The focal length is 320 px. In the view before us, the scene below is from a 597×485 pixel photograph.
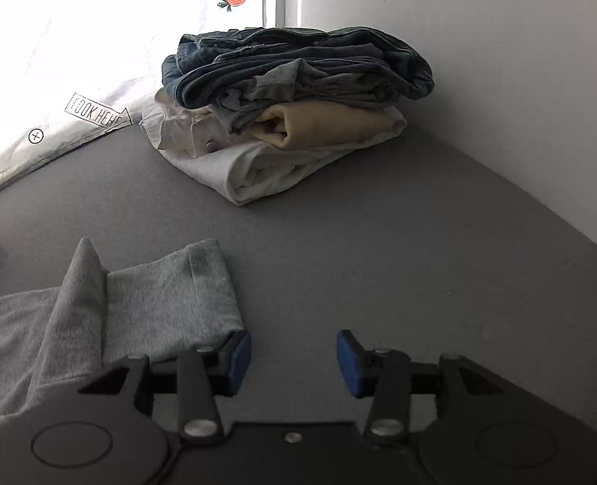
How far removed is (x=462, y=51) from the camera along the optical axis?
0.342m

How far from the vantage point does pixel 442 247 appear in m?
0.274

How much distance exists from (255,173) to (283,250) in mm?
88

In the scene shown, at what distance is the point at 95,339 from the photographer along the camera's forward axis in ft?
0.583

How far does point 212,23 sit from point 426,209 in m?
0.499

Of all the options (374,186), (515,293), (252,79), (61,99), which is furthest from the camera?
(61,99)

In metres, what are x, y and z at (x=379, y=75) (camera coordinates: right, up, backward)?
(0.095, 0.196, -0.327)

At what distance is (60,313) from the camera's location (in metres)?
0.173

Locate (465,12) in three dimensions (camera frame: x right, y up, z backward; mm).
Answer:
(226, 316, -301)

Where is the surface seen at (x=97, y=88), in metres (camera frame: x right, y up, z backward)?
(-0.351, 0.275, -0.427)

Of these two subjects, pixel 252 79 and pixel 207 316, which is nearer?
pixel 207 316

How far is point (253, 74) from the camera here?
0.276 metres

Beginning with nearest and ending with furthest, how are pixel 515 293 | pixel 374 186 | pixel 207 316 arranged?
pixel 207 316
pixel 515 293
pixel 374 186

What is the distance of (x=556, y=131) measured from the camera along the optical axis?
288mm

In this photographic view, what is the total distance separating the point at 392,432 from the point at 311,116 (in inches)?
11.32

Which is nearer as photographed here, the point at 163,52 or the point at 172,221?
the point at 172,221

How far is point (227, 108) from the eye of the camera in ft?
0.972

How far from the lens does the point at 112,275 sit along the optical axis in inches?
9.22

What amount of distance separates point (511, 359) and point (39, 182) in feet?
1.994

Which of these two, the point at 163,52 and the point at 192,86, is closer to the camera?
the point at 192,86

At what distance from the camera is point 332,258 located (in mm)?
261

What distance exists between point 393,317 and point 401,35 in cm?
42.9

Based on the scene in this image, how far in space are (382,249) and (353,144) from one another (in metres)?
0.162
